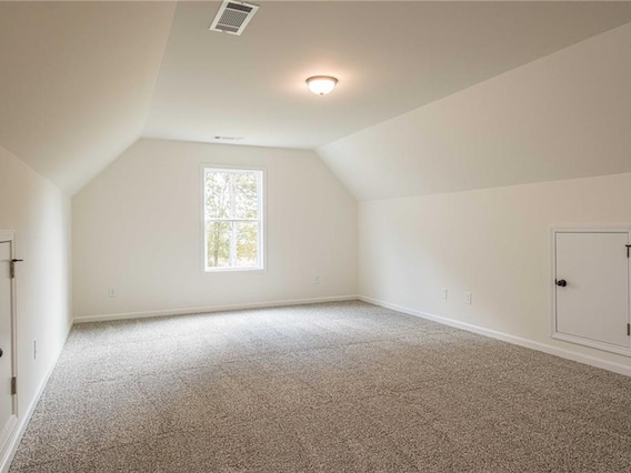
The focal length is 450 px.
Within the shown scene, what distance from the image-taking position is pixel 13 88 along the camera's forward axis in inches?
74.1

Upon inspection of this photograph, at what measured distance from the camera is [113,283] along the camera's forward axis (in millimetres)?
6004

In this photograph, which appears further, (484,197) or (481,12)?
(484,197)

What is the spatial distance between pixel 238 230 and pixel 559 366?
15.2 feet

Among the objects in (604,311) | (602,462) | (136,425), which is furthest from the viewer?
(604,311)

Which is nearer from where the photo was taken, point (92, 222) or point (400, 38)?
point (400, 38)

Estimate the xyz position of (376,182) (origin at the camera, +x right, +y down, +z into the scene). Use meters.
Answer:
(0.89, -0.79, 6.60)

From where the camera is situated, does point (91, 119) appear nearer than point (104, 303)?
Yes

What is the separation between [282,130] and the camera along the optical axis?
5.72 meters

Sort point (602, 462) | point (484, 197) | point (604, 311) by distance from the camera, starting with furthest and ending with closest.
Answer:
point (484, 197) > point (604, 311) > point (602, 462)

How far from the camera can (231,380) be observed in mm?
3638

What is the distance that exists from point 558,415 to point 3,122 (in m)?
3.57

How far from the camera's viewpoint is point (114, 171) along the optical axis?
6008mm

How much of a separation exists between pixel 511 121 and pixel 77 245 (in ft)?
17.4

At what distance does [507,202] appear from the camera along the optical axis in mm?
4810

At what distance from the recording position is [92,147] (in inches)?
161

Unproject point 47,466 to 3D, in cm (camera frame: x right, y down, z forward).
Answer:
(-141, 121, 234)

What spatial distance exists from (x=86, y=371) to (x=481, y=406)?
3247mm

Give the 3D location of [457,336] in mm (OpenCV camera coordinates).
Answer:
(1572, 1117, 4989)

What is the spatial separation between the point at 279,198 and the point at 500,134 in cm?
365

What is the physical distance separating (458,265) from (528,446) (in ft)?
10.3

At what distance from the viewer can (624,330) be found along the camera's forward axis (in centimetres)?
370

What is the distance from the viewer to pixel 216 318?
6.08m
